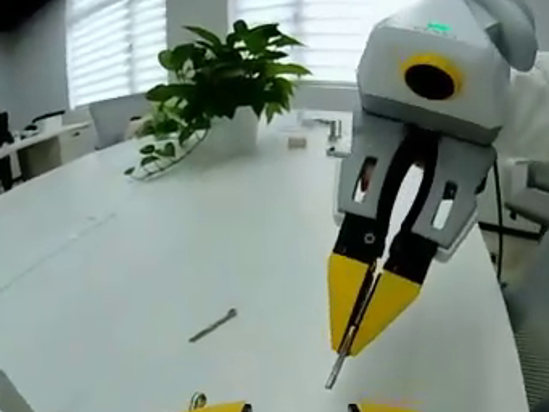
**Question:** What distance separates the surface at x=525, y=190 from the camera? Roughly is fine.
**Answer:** 151 cm

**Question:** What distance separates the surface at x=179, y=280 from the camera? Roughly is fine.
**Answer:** 35 cm

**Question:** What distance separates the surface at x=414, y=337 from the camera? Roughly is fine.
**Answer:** 25 cm

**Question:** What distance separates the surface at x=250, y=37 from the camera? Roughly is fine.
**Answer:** 79 cm

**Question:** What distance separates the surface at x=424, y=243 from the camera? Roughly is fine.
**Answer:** 15 cm

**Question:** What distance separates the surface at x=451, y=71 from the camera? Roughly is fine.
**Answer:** 12 cm

